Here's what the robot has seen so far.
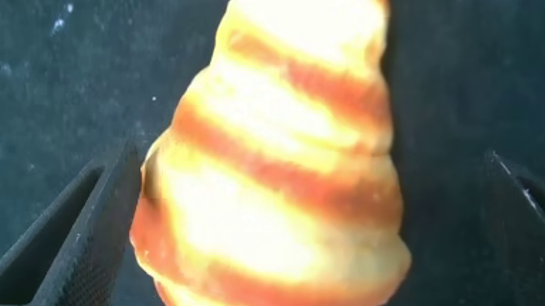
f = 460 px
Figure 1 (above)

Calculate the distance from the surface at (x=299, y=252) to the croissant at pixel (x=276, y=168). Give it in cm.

Roughly 2.2 cm.

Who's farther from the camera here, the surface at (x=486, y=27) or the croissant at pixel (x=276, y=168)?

I think the surface at (x=486, y=27).

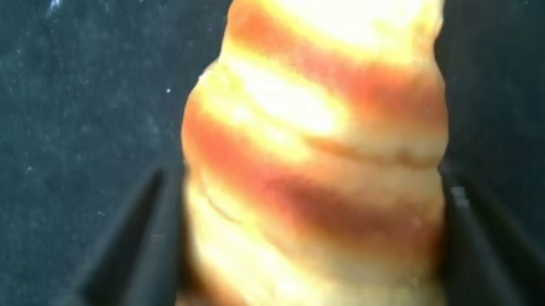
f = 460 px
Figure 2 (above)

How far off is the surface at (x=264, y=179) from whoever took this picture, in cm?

That's 8.7 cm.

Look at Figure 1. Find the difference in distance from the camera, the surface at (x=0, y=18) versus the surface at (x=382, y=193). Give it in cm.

Looks like 2.1 cm.

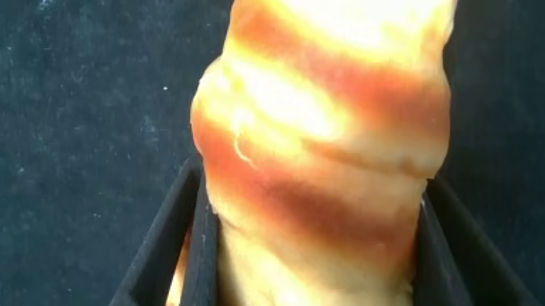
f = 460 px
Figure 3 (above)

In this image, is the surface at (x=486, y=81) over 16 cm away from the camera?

no

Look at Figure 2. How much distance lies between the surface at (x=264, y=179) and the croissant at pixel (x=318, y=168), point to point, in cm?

Close to 1.0 cm.

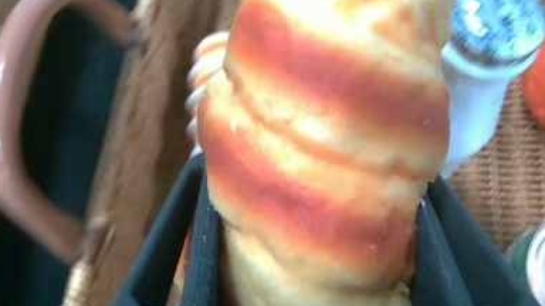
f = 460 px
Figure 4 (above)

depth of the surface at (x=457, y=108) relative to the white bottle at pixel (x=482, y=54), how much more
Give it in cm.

2.2 cm farther.

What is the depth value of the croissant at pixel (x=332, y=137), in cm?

I'd estimate 8.5 cm.

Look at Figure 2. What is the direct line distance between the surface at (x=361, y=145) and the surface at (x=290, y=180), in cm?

~1.5 cm

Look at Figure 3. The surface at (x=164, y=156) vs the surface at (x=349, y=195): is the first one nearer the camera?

no

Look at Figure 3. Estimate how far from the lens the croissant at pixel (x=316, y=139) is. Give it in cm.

The depth is 9.2 cm.

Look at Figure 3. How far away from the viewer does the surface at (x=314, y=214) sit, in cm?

9.4 cm.

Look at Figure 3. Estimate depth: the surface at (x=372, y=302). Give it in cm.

9.9 cm, roughly.

